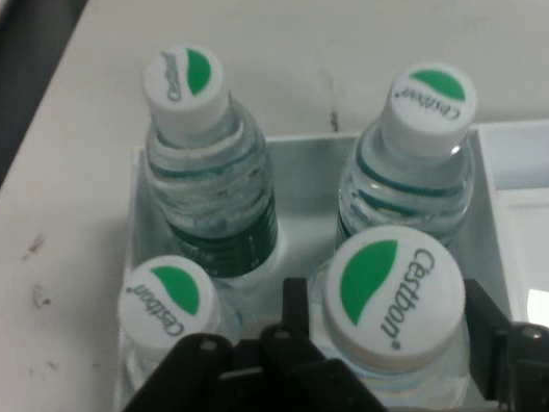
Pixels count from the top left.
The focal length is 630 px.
- How far is it from the point at (494, 134) over to the bottle near (392, 297) (inches)? Digits only.
= 8.6
- i need the depth for the bottle near (392, 297)
I need it in inches. Digits only.
= 6.2
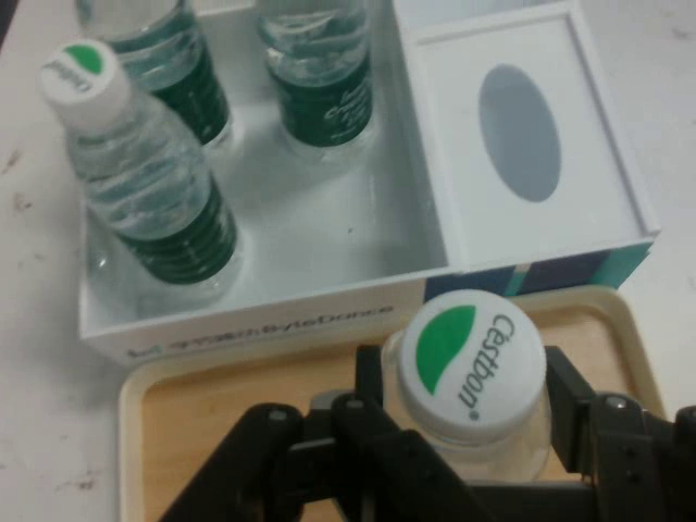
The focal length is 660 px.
- How far is it from the box near (522, 141) over to the tray near (184, 413) (inches)? Digits only.
= 9.8
- i need the depth for the point at (36, 96)
I need it in inches. Digits only.
= 19.3
